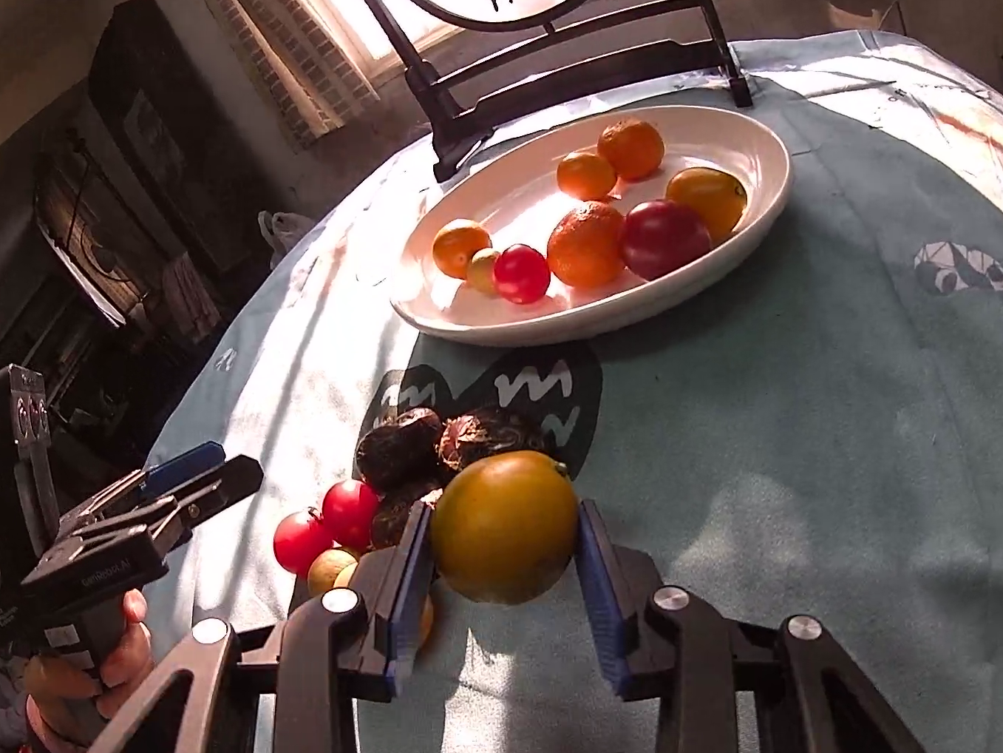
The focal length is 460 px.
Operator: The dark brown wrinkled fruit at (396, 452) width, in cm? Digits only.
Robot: 2.5
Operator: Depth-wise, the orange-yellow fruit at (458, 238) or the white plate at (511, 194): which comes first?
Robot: orange-yellow fruit
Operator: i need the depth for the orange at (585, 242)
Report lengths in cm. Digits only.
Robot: 19.6
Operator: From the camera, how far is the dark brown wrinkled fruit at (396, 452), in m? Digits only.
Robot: 0.177
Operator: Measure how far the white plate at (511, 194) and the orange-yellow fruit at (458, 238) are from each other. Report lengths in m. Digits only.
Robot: 0.108
